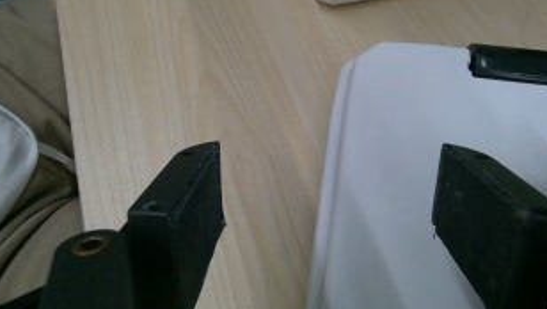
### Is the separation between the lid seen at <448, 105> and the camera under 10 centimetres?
no

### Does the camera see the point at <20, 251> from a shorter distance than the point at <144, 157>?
no

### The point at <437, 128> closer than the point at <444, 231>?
no

